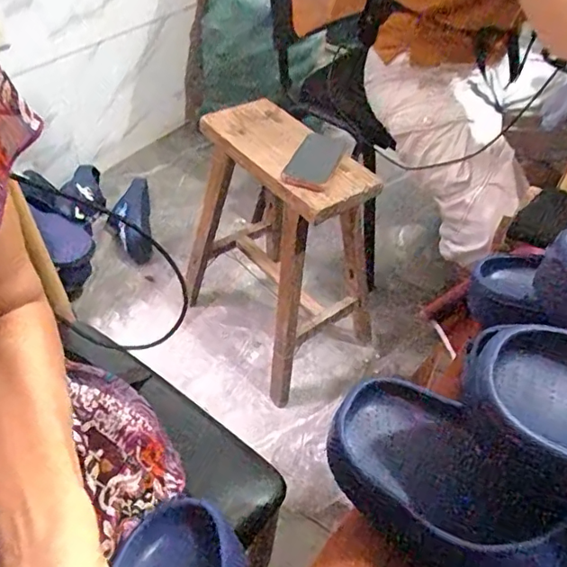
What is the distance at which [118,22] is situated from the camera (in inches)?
64.61

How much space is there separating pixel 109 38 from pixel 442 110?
1.125 metres

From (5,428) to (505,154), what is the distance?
102.5cm

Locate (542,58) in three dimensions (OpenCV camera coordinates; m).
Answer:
(0.612, -0.531, 1.222)

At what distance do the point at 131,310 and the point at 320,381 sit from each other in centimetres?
54.8

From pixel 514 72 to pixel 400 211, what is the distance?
65.0cm

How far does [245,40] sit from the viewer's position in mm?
1572

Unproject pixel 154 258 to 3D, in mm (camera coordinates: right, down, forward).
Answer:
(-368, -71, 1473)

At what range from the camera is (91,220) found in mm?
1510

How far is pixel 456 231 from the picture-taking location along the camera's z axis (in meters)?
1.077

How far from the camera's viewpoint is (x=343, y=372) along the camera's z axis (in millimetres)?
1245

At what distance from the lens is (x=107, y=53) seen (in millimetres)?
1629

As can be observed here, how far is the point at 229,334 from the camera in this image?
130.6 centimetres

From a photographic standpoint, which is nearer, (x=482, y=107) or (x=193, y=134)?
(x=482, y=107)

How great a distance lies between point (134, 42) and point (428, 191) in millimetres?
1153

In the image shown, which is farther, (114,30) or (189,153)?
(189,153)

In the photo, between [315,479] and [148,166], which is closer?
[315,479]

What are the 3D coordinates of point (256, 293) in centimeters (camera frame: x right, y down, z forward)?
(-7.4, 2.8, 139.7)

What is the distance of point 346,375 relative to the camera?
1.242 metres

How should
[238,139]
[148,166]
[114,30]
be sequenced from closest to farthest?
[238,139]
[114,30]
[148,166]

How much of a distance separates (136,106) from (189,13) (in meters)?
0.373

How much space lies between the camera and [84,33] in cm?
156.9

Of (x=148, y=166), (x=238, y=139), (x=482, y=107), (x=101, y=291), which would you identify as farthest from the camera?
(x=148, y=166)
